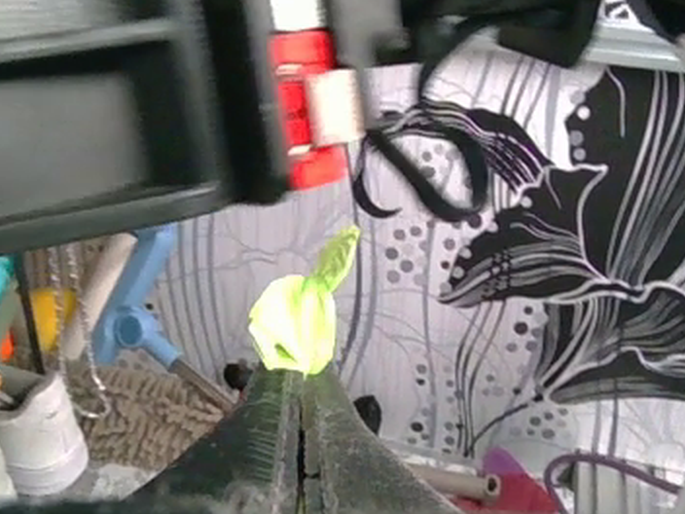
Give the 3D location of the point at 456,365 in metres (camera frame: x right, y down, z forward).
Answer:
(0.125, 0.120, 0.839)

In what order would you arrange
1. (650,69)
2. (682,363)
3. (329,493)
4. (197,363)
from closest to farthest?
(329,493)
(650,69)
(682,363)
(197,363)

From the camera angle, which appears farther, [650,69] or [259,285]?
[259,285]

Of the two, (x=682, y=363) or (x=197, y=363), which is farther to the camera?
(x=197, y=363)

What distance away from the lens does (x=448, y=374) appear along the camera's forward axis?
84.9 cm

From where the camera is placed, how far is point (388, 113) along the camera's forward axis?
72.1 centimetres

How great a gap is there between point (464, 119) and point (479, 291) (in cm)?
18.4

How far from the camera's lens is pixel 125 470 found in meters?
0.782

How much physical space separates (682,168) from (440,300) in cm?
26.5

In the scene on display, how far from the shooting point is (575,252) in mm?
735

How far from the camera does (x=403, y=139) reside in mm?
729

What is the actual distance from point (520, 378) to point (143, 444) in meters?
0.408

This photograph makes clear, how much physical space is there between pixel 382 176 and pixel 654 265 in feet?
0.886

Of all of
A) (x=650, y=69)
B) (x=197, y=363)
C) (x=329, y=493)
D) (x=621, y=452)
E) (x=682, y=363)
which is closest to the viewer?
(x=329, y=493)

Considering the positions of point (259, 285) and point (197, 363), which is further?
point (197, 363)

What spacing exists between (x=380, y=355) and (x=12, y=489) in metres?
0.408

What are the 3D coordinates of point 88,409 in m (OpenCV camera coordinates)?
(-0.262, 0.157, 0.762)

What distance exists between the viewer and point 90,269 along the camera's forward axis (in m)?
0.839

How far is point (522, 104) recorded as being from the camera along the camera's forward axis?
0.680m

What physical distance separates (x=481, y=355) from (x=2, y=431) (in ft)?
1.592

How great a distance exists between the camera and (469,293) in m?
0.790

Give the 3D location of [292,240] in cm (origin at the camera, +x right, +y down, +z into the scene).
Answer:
(-5.4, -1.8, 82.2)

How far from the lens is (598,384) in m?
0.798
